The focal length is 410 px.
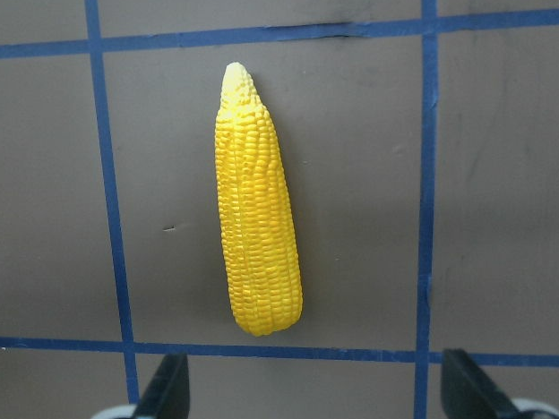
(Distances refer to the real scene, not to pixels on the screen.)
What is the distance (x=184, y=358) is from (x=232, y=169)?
0.15 metres

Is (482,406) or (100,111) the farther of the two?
(100,111)

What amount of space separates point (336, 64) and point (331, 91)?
0.059ft

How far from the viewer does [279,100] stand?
29.5 centimetres

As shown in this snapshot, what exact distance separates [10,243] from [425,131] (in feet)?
1.11

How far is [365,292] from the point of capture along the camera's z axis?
1.028ft

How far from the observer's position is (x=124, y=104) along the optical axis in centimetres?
30.9

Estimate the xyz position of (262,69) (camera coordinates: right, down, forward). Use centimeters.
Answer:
(-1.2, -9.9, 29.3)

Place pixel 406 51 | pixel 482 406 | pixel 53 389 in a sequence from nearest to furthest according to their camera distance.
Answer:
pixel 482 406
pixel 406 51
pixel 53 389

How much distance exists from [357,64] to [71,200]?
24.2 cm

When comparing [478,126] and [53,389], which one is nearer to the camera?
[478,126]

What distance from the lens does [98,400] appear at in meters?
0.36

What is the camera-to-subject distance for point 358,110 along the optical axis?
0.29 m

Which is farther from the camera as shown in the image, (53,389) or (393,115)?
(53,389)

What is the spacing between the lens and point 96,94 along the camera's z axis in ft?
1.02

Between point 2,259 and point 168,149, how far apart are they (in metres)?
0.18

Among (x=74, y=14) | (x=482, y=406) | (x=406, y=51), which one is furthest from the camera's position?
(x=74, y=14)

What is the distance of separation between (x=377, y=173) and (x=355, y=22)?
10.3 cm

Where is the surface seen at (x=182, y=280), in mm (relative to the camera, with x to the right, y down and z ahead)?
(-77, 57, 330)

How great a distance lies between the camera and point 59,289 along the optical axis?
345mm

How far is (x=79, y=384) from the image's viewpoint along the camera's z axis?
1.181 feet

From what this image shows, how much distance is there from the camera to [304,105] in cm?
29.4

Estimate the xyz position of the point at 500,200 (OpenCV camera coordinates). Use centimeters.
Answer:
(15.4, -0.6, 28.9)
